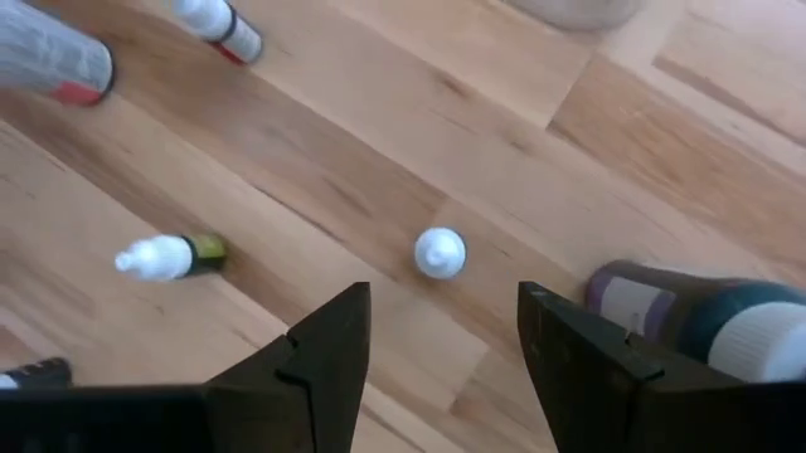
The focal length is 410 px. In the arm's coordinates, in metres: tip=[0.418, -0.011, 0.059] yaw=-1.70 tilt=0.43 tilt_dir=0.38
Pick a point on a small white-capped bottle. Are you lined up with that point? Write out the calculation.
Small white-capped bottle: pixel (440, 252)
Where the gripper would land: (465, 274)
Gap right in the picture ~ -0.004 m
Gap up in the picture ~ 0.011 m
Picture right, in the arm's axes = (cos(yaw), sin(yaw)) = (cos(-1.70), sin(-1.70)) = (-0.129, -0.992)
Picture up, in the arm's axes = (-sin(yaw), cos(yaw)) = (0.992, -0.129)
Move = gap right * picture right + gap up * picture up = -0.004 * (-0.129, -0.992) + 0.011 * (0.992, -0.129) = (0.011, 0.003) m
Goal = tip + move = (0.418, -0.011) + (0.011, 0.003) = (0.429, -0.008) m
Distance to move = sqrt(0.011**2 + 0.003**2) = 0.011 m
Lined up (within 0.02 m)? 0.011 < 0.02, so yes
